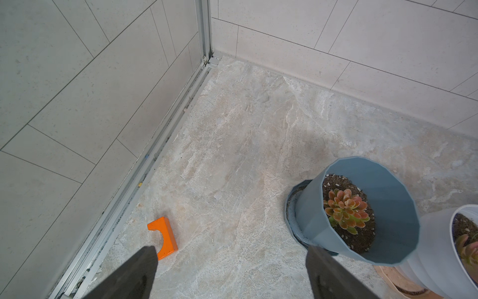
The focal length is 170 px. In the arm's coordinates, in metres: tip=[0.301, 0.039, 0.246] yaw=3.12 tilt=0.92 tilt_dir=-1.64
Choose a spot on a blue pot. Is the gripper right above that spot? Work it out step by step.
Blue pot: at (388, 186)
Where the gripper would land: (223, 245)
Error right in the picture ≈ 0.255 m
Error up in the picture ≈ 0.079 m
Picture right, in the arm's axes = (cos(yaw), sin(yaw)) = (cos(3.12), sin(3.12)) = (-1.000, 0.022)
Picture up, in the arm's axes = (-sin(yaw), cos(yaw)) = (-0.022, -1.000)
Move = error right * picture right + error up * picture up = 0.255 * (-1.000, 0.022) + 0.079 * (-0.022, -1.000) = (-0.257, -0.073) m
New position = tip + move = (0.301, 0.039) + (-0.257, -0.073) = (0.044, -0.034) m
Length of the move = sqrt((-0.257)^2 + (-0.073)^2) = 0.267 m
Lined up (within 0.02 m)? 0.267 >= 0.02, so no
